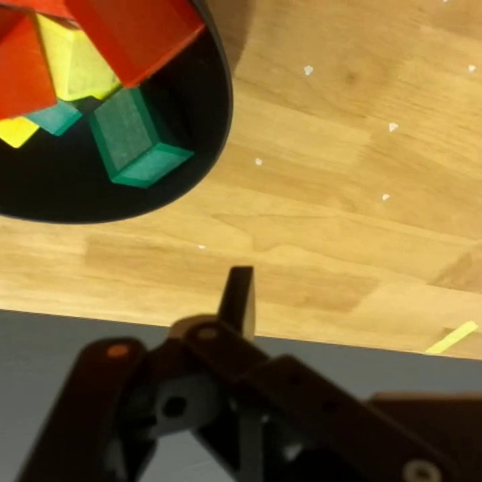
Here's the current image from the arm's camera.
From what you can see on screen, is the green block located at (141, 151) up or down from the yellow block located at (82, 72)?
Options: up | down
down
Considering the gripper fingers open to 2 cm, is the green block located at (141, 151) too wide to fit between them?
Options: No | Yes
Yes
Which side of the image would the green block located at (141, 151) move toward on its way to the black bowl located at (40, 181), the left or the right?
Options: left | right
left
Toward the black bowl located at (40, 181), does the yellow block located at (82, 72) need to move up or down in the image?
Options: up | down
down
